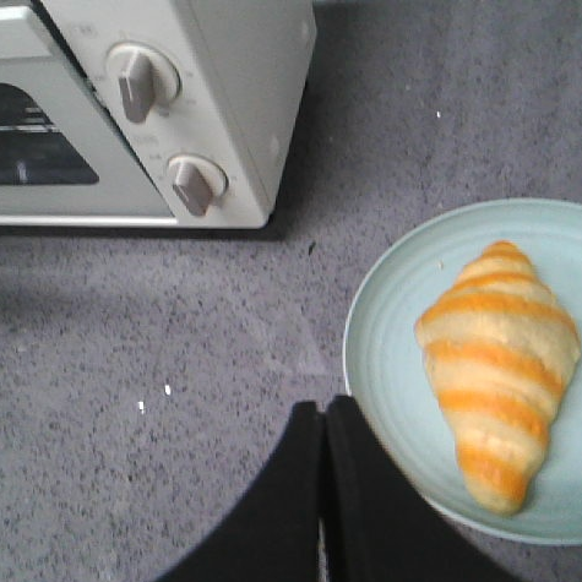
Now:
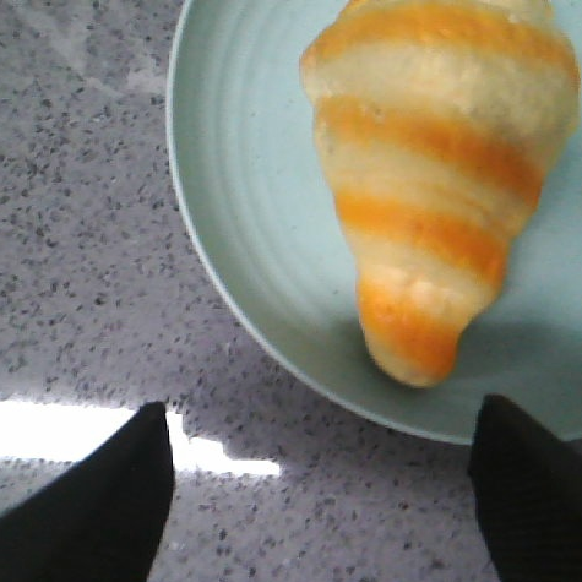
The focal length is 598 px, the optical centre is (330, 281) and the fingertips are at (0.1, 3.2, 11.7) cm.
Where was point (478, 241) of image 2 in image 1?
[523, 413]
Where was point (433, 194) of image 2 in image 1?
[492, 386]
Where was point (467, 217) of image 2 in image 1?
[514, 399]
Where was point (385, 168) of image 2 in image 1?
[463, 373]
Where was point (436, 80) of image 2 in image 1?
[486, 328]
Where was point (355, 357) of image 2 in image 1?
[461, 496]
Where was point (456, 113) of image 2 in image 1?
[499, 343]
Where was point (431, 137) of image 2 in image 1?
[487, 355]
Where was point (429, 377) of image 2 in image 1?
[506, 501]
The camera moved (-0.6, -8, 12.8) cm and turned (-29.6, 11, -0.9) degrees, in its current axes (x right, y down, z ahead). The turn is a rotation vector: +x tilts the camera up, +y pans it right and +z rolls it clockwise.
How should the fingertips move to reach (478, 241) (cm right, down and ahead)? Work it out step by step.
In image 1: (523, 413)
Lens distortion: small
Corrected for the turn = (523, 413) rotated by (29.6, -11, 0.9) degrees = (403, 99)
Disparity in y = 99 - 241 = -142 px
Pixels from centre = 99 - 281 = -182 px
Depth = (focal length * move down - pixels from centre * move ahead) / disparity = (598 * (-8) - (-182) * 12.8) / (-142) = (-4784 - (-2329.6)) / (-142) = -2454.4 / (-142) = 17.3 cm
Right of the camera = (x - centre x) * depth / focal length = (478 - 330) * 17.3 / 598 = 4.3 cm
Down from the camera = (y - centre y) * depth / focal length = (241 - 281) * 17.3 / 598 = -1.2 cm
From the fingertips = (right, down, depth) - fingertips = (4.3, -1.2, 17.3) - (0.1, 3.2, 11.7) = (4.2, -4.4, 5.6) cm
Would closing now pinch that exact spot? no
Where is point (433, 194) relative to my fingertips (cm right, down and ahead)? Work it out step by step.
In image 1: (492, 386)
Lens distortion: small
Corrected for the turn = (492, 386) rotated by (29.6, -11, 0.9) degrees = (376, 70)
Disparity in y = 70 - 194 = -124 px
Pixels from centre = 70 - 281 = -211 px
Depth = (focal length * move down - pixels from centre * move ahead) / disparity = (598 * (-8) - (-211) * 12.8) / (-124) = (-4784 - (-2700.8)) / (-124) = -2083.2 / (-124) = 16.8 cm
Right of the camera = (x - centre x) * depth / focal length = (433 - 330) * 16.8 / 598 = 2.9 cm
Down from the camera = (y - centre y) * depth / focal length = (194 - 281) * 16.8 / 598 = -2.4 cm
From the fingertips = (right, down, depth) - fingertips = (2.9, -2.4, 16.8) - (0.1, 3.2, 11.7) = (2.8, -5.6, 5.1) cm
Would closing now pinch that exact spot? no
